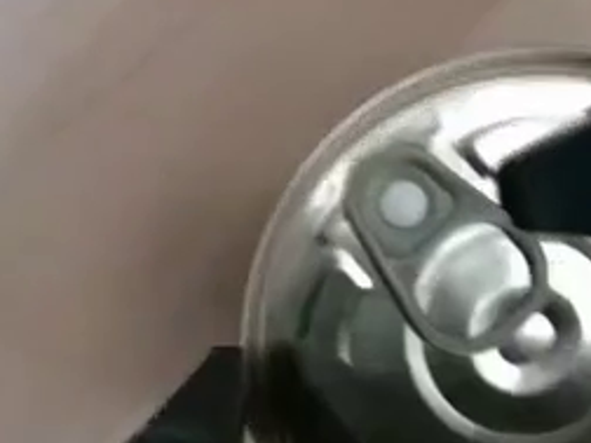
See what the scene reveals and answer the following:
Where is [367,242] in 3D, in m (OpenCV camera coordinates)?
(0.010, 0.003, 0.115)

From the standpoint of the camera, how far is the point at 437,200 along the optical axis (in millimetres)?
118

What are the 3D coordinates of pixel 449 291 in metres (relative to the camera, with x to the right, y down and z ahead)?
(0.022, 0.011, 0.118)

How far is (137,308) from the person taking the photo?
4.87 inches

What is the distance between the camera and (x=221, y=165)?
0.134 m

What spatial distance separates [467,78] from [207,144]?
1.70 inches

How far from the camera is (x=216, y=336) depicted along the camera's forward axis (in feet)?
0.446

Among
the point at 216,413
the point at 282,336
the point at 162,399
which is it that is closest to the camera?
the point at 216,413

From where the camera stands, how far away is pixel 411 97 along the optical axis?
11.9 centimetres

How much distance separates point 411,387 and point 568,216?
0.033 metres

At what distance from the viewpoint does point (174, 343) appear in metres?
0.129

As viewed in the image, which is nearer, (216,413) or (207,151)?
(216,413)

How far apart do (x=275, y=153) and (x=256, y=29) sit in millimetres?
23

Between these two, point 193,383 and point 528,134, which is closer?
point 193,383

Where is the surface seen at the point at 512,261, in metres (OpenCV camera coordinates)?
(0.033, 0.006, 0.122)

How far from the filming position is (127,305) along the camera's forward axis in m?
0.122

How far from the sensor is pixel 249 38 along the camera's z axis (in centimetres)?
13.7

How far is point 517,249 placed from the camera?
12.3 cm

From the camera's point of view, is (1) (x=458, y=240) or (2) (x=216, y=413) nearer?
(2) (x=216, y=413)

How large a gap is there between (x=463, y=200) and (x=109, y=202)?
54 millimetres

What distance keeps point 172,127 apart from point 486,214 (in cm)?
5.2

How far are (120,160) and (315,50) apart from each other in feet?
0.158

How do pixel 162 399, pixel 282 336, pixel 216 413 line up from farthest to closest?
pixel 162 399
pixel 282 336
pixel 216 413
